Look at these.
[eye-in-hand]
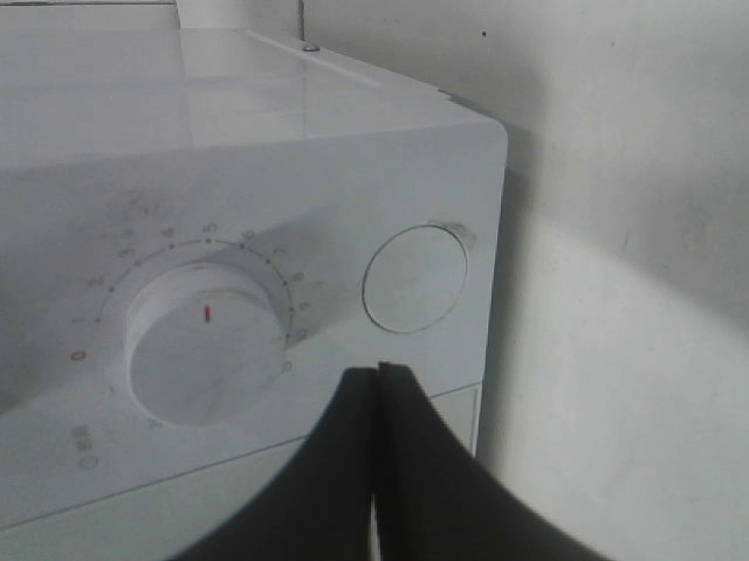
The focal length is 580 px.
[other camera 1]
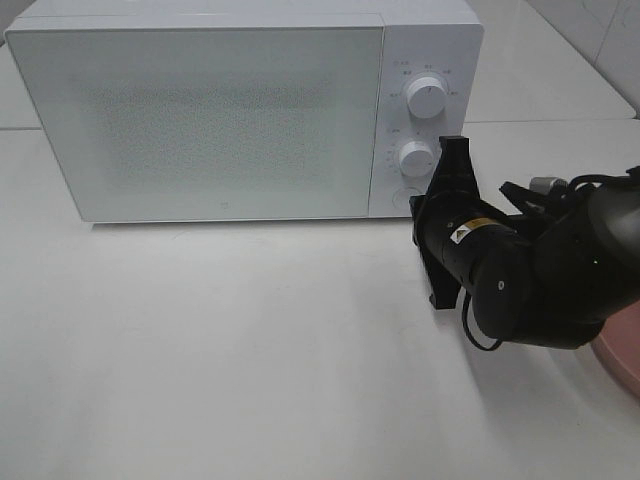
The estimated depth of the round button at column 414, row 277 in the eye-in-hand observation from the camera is 17.4cm.
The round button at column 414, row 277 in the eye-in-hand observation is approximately 3.5cm in width.
